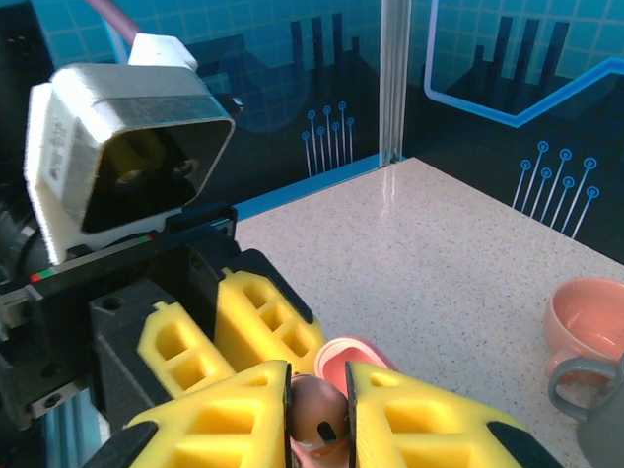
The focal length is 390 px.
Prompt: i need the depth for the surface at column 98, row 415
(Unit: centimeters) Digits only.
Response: 43.2

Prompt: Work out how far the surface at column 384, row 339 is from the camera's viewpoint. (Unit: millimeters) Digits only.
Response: 484

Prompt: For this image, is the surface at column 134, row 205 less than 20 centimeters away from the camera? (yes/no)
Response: yes

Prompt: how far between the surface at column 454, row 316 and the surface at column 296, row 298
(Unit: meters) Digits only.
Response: 0.411

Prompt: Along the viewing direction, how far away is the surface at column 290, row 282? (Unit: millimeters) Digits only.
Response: 581

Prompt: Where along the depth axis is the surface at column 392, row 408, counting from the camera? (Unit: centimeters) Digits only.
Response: 6.8

